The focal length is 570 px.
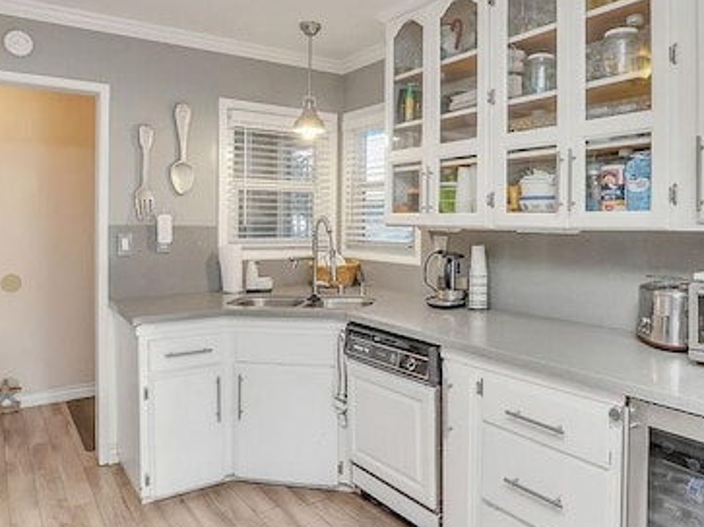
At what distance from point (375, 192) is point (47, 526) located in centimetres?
239

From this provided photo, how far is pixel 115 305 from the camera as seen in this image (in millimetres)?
3017

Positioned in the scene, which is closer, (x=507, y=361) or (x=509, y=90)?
(x=507, y=361)

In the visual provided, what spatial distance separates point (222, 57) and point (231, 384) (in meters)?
1.92

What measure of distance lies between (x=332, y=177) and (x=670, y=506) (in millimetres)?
2806

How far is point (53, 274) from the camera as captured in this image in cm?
415

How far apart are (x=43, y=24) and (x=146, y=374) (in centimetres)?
184

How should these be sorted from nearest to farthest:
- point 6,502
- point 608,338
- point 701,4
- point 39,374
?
point 701,4
point 608,338
point 6,502
point 39,374

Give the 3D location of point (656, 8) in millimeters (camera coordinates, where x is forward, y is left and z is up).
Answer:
(1730, -964, 807)

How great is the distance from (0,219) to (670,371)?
4.07 m

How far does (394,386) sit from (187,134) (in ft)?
6.23

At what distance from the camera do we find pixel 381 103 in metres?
3.47

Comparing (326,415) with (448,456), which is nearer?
(448,456)

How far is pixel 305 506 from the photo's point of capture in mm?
2670

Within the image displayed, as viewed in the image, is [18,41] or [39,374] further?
[39,374]

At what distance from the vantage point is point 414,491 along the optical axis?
2.36m

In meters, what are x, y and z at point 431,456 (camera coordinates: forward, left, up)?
(2.27, -0.32, -0.75)

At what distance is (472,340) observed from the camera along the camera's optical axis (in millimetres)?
2066

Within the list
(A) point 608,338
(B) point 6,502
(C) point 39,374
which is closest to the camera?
(A) point 608,338

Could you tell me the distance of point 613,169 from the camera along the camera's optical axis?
6.35 feet

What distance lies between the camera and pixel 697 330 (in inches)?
65.8

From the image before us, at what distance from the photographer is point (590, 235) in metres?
2.32

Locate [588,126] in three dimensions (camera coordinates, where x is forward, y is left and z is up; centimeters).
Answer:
(195, -84, 48)
